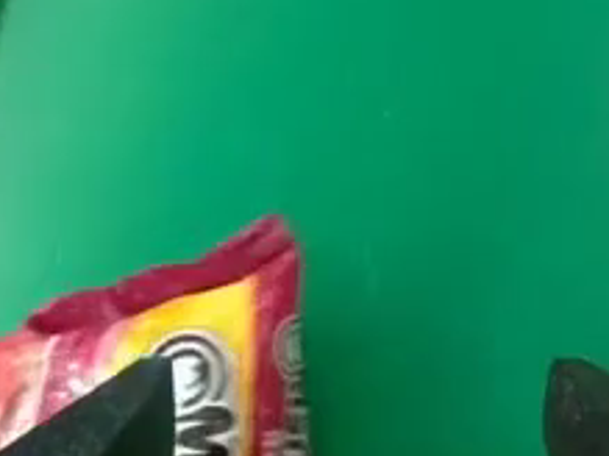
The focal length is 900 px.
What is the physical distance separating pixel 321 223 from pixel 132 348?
65mm

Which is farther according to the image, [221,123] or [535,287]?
[221,123]

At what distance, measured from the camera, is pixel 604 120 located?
0.750ft

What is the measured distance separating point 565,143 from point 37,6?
0.610ft

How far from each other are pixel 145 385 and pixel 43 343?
0.441 feet

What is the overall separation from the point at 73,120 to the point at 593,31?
15.9 cm

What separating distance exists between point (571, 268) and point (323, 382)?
0.068 m

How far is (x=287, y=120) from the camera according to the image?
0.853ft

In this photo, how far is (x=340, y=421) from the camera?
227mm

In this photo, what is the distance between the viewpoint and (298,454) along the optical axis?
0.213 m

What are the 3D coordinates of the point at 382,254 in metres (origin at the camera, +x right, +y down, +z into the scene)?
(0.020, 0.007, 0.237)

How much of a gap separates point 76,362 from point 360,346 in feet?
0.233

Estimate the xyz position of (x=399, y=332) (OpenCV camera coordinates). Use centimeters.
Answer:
(2.4, 2.7, 22.9)

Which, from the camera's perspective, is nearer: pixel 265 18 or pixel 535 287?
pixel 535 287

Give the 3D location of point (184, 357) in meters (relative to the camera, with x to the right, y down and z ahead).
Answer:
(-0.027, 0.029, 0.203)

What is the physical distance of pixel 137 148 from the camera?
276 millimetres

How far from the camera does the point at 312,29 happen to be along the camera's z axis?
0.267 meters

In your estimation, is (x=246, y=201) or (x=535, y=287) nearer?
(x=535, y=287)

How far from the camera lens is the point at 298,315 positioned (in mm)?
217

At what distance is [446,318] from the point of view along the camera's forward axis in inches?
8.91

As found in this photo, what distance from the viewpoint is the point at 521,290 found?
222 millimetres
